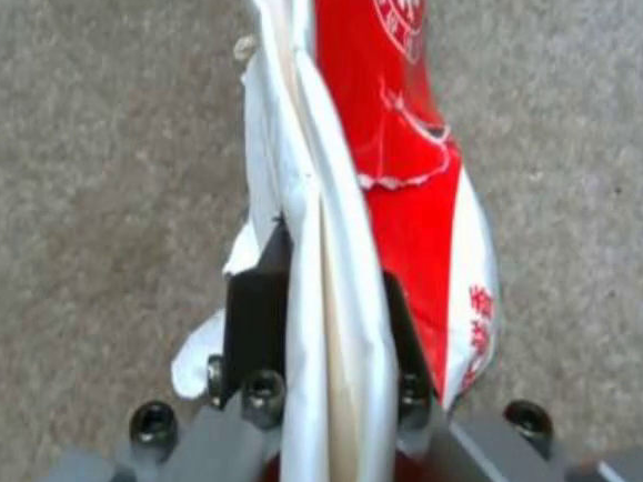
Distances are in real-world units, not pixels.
est. distance the spot at pixel (394, 201) to the spot at pixel (349, 67) = 3.0 cm.
est. distance the spot at pixel (254, 304) to the spot at pixel (250, 337) = 0.7 cm.
est. distance the spot at pixel (367, 442) to the spot at pixel (375, 338) = 1.5 cm.
camera depth of the spot at pixel (324, 275) = 11.0 cm.
